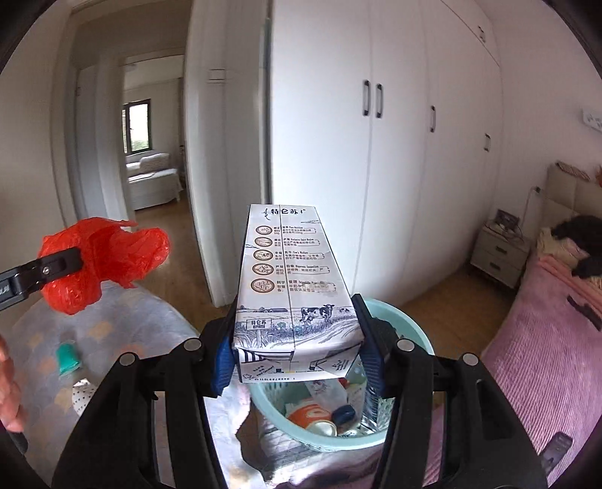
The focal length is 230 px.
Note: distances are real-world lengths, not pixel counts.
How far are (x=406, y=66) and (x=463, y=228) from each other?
1.194 m

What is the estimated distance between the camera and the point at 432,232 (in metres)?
1.130

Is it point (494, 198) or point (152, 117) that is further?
point (152, 117)

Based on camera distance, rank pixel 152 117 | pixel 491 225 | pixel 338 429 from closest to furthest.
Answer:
pixel 338 429 < pixel 491 225 < pixel 152 117

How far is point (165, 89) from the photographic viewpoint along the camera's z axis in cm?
351.7

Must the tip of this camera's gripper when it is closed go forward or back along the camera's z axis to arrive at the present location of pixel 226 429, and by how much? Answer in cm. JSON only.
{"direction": "forward", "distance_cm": 5.4}

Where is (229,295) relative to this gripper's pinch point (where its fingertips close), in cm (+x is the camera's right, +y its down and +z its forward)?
(-44.5, 28.3, 124.8)

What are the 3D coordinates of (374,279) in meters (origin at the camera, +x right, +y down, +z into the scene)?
(0.337, 0.163, 1.020)

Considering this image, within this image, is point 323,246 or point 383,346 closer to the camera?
point 383,346

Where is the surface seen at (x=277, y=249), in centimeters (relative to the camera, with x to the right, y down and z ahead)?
(-1.2, 0.3, 11.5)

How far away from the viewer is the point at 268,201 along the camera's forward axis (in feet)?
2.097

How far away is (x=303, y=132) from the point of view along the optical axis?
56.6 cm

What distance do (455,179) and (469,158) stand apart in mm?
227

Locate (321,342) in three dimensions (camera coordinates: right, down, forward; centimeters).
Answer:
(0.7, 3.4, 7.6)

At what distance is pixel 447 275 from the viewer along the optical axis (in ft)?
5.019

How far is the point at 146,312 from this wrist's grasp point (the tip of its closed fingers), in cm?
29.5

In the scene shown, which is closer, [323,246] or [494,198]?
[323,246]

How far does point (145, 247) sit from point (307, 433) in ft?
0.743

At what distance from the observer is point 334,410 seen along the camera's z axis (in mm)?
311

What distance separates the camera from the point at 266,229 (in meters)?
0.130

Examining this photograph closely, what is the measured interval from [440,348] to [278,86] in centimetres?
134.5

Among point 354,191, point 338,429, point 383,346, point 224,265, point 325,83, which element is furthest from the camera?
point 224,265

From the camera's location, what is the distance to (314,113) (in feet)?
1.821

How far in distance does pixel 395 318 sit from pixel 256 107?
0.598 meters

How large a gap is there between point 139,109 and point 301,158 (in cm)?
521.0

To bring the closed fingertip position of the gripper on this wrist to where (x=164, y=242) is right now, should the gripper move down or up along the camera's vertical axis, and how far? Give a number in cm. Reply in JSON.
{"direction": "up", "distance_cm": 3.8}

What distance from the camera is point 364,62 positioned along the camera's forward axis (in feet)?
1.788
